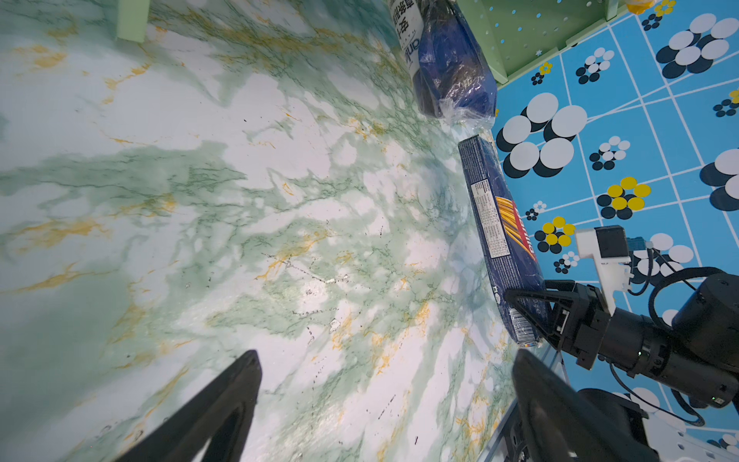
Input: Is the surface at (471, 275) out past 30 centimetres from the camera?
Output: Yes
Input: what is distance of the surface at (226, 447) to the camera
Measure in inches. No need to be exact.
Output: Approximately 3 inches
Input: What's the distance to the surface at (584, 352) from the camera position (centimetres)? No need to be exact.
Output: Approximately 28 centimetres
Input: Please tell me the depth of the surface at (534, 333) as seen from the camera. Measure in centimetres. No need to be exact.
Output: Approximately 33 centimetres
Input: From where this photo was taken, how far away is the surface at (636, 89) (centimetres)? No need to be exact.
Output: Approximately 60 centimetres
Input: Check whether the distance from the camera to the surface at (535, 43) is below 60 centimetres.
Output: Yes
